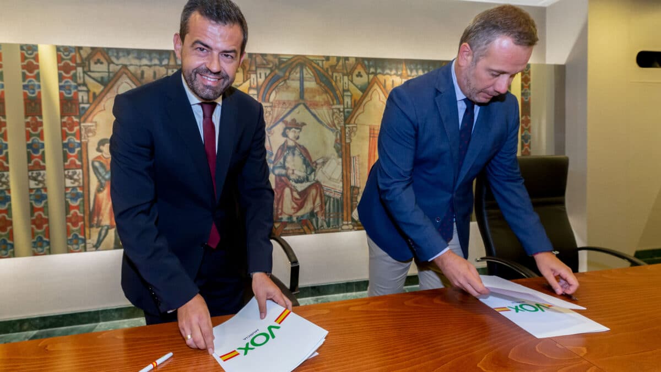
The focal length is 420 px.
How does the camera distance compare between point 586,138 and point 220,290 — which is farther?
point 586,138

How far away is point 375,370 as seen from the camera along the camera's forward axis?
1.01m

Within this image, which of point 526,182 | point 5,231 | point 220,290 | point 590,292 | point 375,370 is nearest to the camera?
point 375,370

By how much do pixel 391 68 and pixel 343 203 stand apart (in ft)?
4.45

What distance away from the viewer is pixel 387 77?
13.1ft

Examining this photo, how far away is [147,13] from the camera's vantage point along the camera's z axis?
3492 mm

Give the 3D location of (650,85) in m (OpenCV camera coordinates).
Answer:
(3.14, -0.99, 4.15)

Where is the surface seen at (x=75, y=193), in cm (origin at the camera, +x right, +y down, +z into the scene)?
(-199, 6, 329)

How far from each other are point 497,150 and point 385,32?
2.59m

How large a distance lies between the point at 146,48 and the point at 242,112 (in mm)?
2327

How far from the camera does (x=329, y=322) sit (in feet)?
4.16

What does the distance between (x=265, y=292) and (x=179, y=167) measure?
0.52 m

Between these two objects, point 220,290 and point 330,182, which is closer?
point 220,290

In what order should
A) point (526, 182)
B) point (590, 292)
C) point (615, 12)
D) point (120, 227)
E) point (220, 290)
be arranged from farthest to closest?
1. point (615, 12)
2. point (526, 182)
3. point (220, 290)
4. point (590, 292)
5. point (120, 227)

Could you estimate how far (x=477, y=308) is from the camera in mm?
1370

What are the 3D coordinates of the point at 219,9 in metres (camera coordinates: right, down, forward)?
(-0.34, -0.53, 1.28)

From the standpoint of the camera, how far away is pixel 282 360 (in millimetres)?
1024

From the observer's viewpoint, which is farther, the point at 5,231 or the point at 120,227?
the point at 5,231

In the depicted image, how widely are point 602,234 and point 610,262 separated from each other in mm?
317

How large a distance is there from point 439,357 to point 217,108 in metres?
1.14

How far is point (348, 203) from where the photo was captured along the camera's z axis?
13.0ft

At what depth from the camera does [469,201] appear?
6.32 ft

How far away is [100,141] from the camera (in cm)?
333
